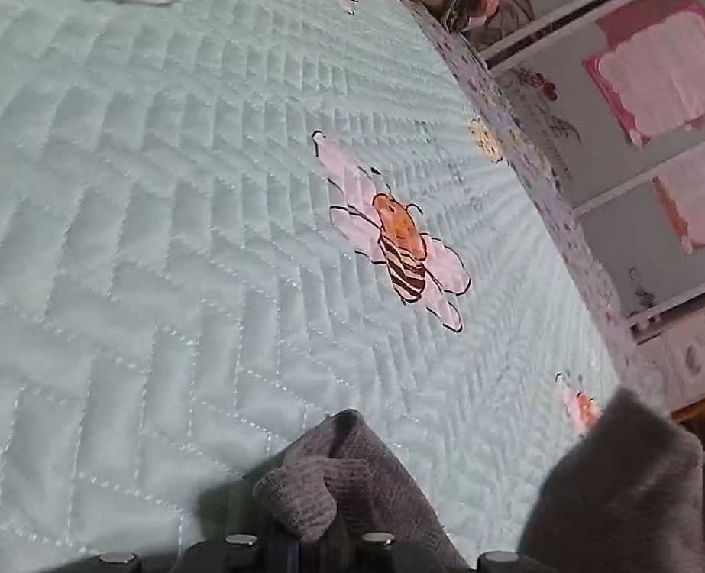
Depth reading at point column 318, row 350?
approximately 20 centimeters

Which is closer: point column 515, row 378, point column 478, row 489?
point column 478, row 489

Point column 664, row 153 and point column 88, row 223: which of them is farther from the lens?
point column 664, row 153

